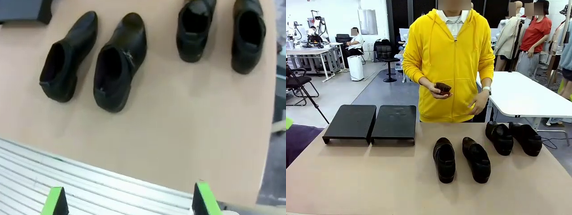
Prompt: distance camera the shoes at [119, 61]
Give it in meters. Number only.
Response: 0.534

Prompt: Can you estimate how far point [203, 155] is from the shoes at [119, 61], in meters? Number only.
Response: 0.281

Prompt: Please determine how far apart point [3, 96] and point [251, 77] are. Give it in meters. Number only.
Response: 0.685

Prompt: Report the depth value at point [3, 96]. Give it in meters. Number only.
Response: 0.624

Prompt: I'm wondering how far point [176, 202] is from point [123, 35]. Give it in meters. Number only.
Response: 0.450

Prompt: Give an estimate of the distance between point [159, 168] and point [269, 212]. Give it in meters. Number only.
Response: 0.687

